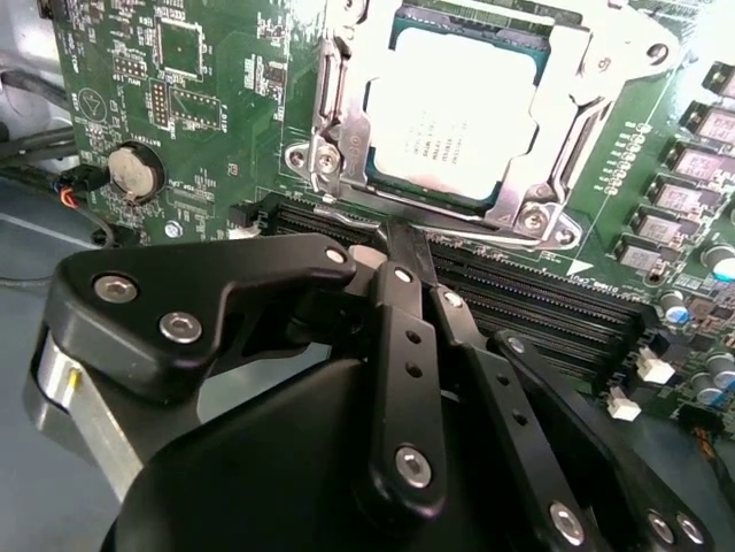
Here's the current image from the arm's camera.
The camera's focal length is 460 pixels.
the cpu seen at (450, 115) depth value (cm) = 13
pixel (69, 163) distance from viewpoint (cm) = 21
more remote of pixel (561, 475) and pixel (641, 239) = pixel (641, 239)
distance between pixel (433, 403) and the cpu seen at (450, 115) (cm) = 9
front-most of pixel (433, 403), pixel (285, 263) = pixel (433, 403)
